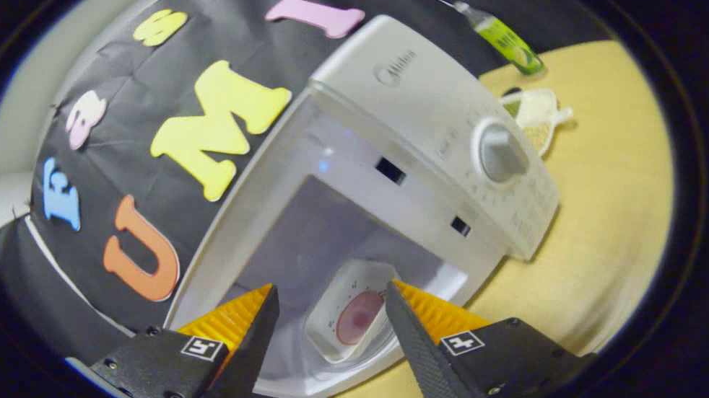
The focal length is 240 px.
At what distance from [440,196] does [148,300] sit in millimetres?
879

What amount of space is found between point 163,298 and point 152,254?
0.571 feet

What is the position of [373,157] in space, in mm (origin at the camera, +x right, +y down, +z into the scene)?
(13, -30, 147)

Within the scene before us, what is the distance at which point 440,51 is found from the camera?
0.11 m

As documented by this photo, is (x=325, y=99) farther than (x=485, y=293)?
No

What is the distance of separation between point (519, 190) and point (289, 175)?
0.554ft

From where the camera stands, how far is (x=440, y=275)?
22.2cm

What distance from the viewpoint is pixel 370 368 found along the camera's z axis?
0.634 feet

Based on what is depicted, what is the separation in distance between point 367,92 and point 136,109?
0.77 metres

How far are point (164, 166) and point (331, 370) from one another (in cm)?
64.8

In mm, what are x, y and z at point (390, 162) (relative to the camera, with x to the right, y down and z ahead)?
(24, -27, 150)

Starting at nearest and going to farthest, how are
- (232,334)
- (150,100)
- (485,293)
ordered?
(232,334)
(485,293)
(150,100)

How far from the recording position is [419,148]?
0.12 metres

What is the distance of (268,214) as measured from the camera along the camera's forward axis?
5.39 inches

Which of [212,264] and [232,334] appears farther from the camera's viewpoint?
[212,264]

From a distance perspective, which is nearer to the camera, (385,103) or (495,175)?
(385,103)

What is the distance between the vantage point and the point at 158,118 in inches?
17.53

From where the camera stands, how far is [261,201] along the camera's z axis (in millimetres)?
134

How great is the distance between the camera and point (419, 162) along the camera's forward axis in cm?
13.1

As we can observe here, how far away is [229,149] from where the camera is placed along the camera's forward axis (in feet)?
1.69

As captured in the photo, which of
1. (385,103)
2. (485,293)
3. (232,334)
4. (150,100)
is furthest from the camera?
(150,100)

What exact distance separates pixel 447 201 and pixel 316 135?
107mm

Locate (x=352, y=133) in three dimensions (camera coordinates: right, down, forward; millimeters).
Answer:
(0, -46, 139)
